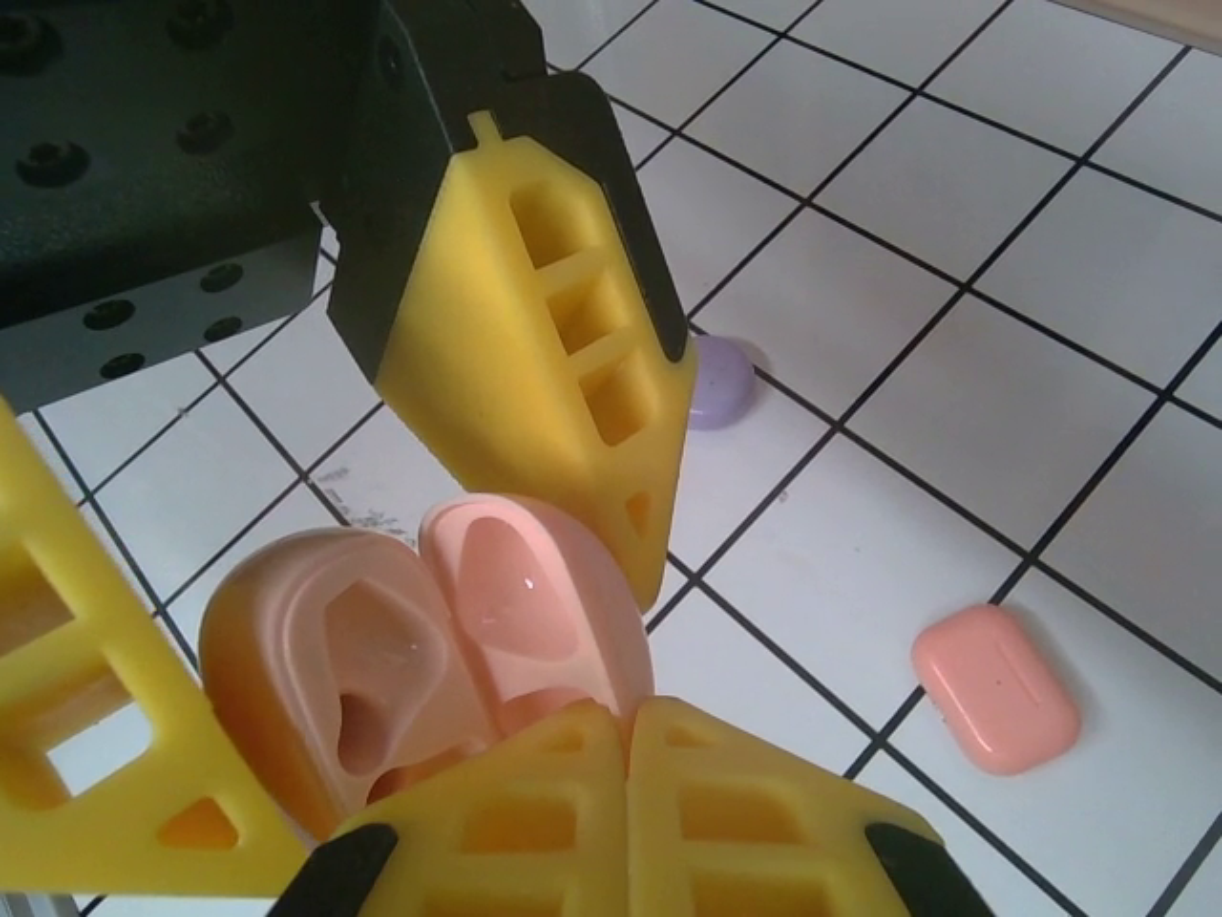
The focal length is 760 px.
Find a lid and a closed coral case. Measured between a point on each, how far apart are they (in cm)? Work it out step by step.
Lid: at (526, 593), depth ≈ 8.6 cm
Closed coral case: at (993, 688), depth ≈ 27.8 cm
Difference across the image ≈ 16.7 cm
Depth difference = 27.8 − 8.6 = 19.2 cm
Distance = √(difference across the image² + depth difference²) = √(16.7² + 19.2²) = 25.4 cm
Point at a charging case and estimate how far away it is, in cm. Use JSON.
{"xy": [382, 650], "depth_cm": 8.6}
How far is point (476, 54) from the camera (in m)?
0.090
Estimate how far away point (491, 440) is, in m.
0.105
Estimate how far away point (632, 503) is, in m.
0.100
